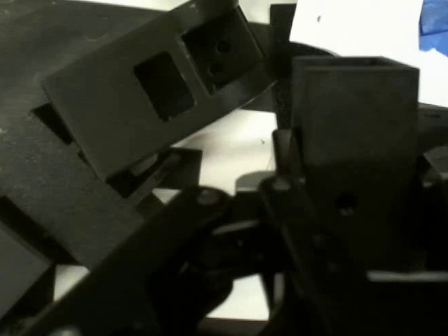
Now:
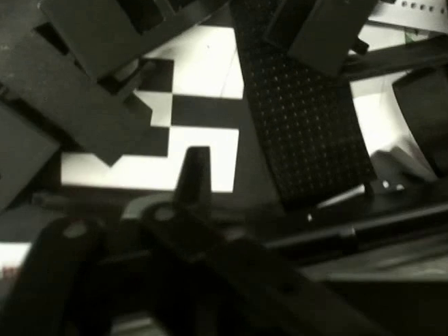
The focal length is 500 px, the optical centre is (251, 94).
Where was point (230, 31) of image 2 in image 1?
[272, 116]
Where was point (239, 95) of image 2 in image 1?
hidden
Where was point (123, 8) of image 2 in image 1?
[143, 87]
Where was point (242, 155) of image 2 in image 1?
hidden
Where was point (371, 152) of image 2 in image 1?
hidden
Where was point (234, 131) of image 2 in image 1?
hidden
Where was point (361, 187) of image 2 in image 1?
hidden
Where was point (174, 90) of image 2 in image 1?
hidden
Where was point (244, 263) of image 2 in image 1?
on the gripper
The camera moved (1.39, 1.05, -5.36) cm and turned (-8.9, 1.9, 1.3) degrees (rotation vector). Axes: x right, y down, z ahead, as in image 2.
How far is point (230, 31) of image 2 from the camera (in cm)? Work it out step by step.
Same point in image 1: (272, 116)
Lens distortion: small
Corrected for the turn = (272, 116) rotated by (8.9, -1.9, -1.3) degrees = (255, 38)
Parallax in x = 255 − 230 = 25 px
Pixels from centre = 255 − 251 = 4 px
Depth = (focal length × move right − pixels from centre × move ahead) ÷ parallax = (500 × 1.39 − 4 × (-5.36)) ÷ 25 = (695 − (-21.44)) ÷ 25 = 716.44 ÷ 25 = 28.7 cm
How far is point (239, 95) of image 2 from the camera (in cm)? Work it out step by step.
Same point in image 1: hidden, so can't triangulate
Depth by eye ≈ 30.2 cm
